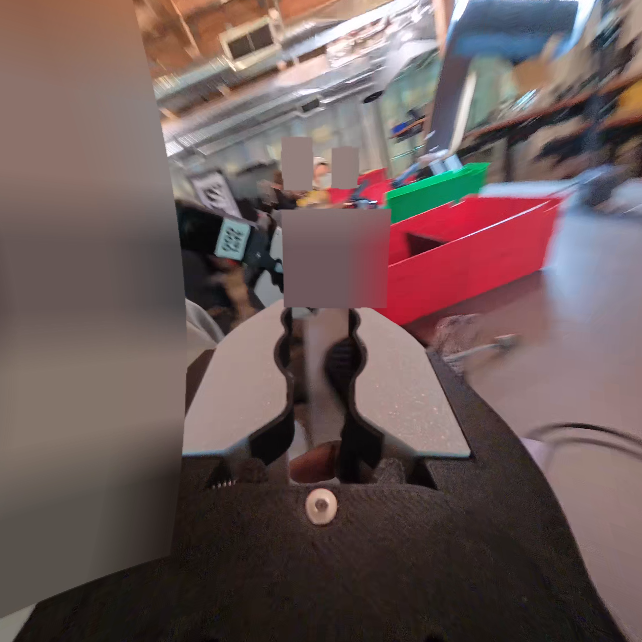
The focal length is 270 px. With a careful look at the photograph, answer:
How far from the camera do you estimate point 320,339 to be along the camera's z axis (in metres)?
0.450

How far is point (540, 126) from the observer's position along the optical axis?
6.470ft

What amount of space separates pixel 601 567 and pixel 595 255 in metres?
0.430

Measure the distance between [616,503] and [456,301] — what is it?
285mm

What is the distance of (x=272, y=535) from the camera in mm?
46

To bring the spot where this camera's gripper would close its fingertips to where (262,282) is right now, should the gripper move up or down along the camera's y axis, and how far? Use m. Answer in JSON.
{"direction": "up", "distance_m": 0.028}

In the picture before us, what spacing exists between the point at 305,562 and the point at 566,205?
0.843 metres

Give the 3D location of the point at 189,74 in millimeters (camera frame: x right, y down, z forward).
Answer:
(-1768, -3309, 3610)

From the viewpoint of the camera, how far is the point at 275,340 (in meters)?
0.099

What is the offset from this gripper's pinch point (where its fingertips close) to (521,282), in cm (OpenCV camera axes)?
(30.2, -5.0, 26.1)

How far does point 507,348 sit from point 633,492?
0.154 m

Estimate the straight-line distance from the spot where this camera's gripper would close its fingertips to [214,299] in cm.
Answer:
56.5

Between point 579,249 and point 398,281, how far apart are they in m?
0.320

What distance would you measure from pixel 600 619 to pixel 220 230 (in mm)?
299

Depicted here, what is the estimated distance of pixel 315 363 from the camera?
398 millimetres

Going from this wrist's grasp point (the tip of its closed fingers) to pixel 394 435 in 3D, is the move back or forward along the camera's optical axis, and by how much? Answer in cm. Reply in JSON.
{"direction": "back", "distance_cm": 7.8}

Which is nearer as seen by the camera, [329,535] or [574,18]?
[329,535]

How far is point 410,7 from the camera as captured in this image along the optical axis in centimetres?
409.4

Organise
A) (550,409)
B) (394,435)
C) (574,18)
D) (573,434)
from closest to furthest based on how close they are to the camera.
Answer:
(394,435) < (573,434) < (550,409) < (574,18)

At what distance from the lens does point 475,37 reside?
749 millimetres

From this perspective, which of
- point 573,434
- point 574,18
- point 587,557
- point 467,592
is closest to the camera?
point 467,592

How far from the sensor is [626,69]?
2.030m

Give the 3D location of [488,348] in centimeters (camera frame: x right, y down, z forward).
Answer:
(19.3, 3.2, 31.0)

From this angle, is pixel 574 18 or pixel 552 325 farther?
pixel 574 18

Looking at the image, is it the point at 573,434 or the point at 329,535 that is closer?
the point at 329,535

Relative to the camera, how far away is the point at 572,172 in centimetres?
252.8

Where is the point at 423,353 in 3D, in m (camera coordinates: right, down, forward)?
(0.036, 0.011, 0.094)
